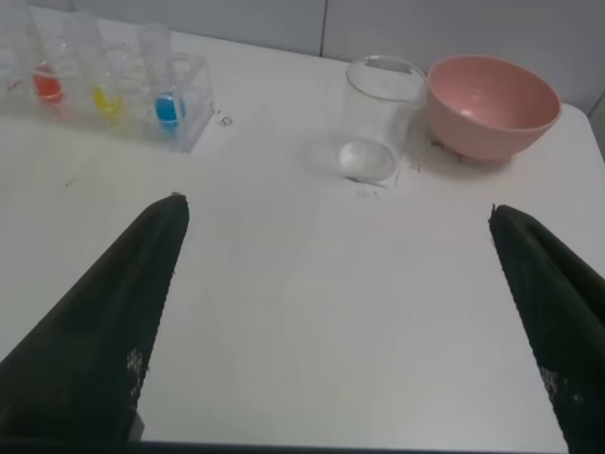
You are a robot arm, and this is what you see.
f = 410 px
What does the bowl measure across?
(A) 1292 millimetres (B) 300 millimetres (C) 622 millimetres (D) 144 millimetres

D

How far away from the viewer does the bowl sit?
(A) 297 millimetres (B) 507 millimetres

B

